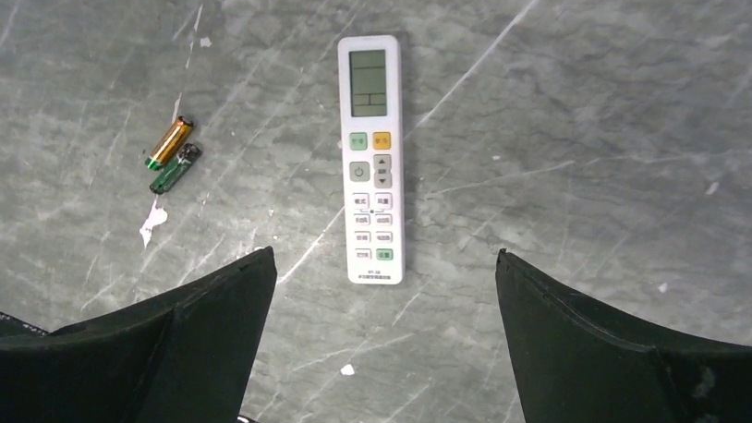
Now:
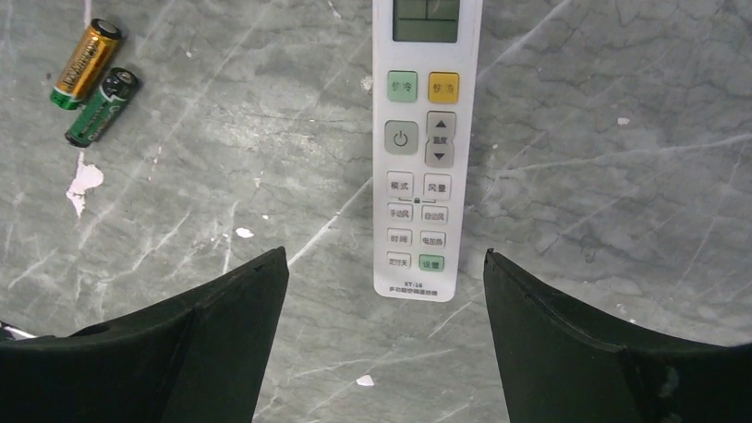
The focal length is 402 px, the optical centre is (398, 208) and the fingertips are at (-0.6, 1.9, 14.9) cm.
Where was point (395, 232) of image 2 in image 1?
[359, 233]
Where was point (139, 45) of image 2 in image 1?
[202, 130]
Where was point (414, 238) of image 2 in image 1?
[371, 237]
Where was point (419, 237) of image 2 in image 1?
[375, 236]
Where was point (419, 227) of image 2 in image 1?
[374, 229]
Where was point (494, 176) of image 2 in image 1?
[423, 198]
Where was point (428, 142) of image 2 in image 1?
[375, 173]
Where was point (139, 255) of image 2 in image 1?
[184, 273]
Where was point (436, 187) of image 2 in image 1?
[382, 200]
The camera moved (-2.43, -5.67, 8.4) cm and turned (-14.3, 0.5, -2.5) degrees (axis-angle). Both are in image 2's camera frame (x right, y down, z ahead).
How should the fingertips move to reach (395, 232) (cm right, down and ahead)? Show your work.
In image 1: (359, 233)
Lens distortion: small
With the camera's turn undone = (359, 233) rotated by (14.3, -0.5, 2.5) degrees = (356, 130)
Parallax in y = 130 - 232 = -102 px
Pixels from centre = 130 - 208 = -78 px
Depth = (focal length * move down - pixels from centre * move ahead) / parallax = (402 * (-5.67) - (-78) * 8.4) / (-102) = (-2279.34 - (-655.2)) / (-102) = -1624.14 / (-102) = 15.9 cm
Right of the camera = (x - centre x) * depth / focal length = (395 - 398) * 15.9 / 402 = -0.1 cm
Down from the camera = (y - centre y) * depth / focal length = (232 - 208) * 15.9 / 402 = 0.9 cm
From the fingertips = (right, down, depth) - fingertips = (-0.1, 0.9, 15.9) - (-0.6, 1.9, 14.9) = (0.5, -1.0, 1.0) cm
Would the fingertips close on that exact spot? maybe
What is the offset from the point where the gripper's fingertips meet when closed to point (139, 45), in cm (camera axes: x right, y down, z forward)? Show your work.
In image 1: (202, 130)
Lens distortion: small
With the camera's turn undone = (202, 130) rotated by (14.3, -0.5, 2.5) degrees = (186, 8)
Parallax in x = 186 - 139 = 47 px
Pixels from centre = 186 - 398 = -212 px
Depth = (focal length * move right - pixels from centre * move ahead) / parallax = (402 * (-2.43) - (-212) * 8.4) / 47 = (-976.86 - (-1780.8)) / 47 = 803.94 / 47 = 17.1 cm
Right of the camera: about -11.2 cm
Down from the camera: about -7.0 cm
From the fingertips = (right, down, depth) - fingertips = (-11.2, -7.0, 17.1) - (-0.6, 1.9, 14.9) = (-10.6, -8.9, 2.2) cm
Would the fingertips close on that exact spot? no
